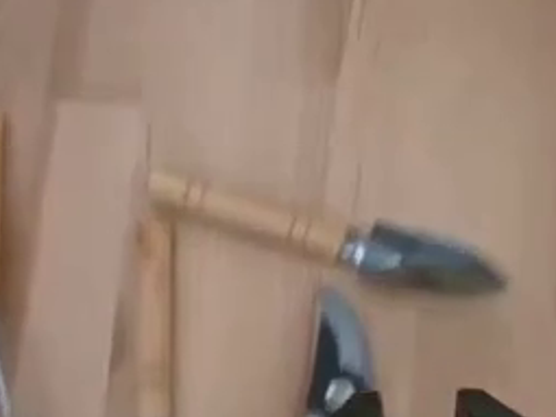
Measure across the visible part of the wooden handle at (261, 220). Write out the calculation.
Real size ≈ 8.9 cm
Opposite edges: (150, 188), (340, 244)
Size in pixels = √((340 − 150)² + (244 − 188)²) = 198 px
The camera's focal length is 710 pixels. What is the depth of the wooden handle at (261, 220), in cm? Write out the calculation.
Distance from the camera = focal length × real size ÷ size in pixels = 710 × 8.9 ÷ 198 = 31.9 cm
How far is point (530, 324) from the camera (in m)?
0.332
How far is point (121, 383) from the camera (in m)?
0.324
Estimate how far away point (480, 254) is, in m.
0.333
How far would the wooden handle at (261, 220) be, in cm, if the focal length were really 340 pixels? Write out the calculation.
Distance from the camera = focal length × real size ÷ size in pixels = 340 × 8.9 ÷ 198 = 15.3 cm
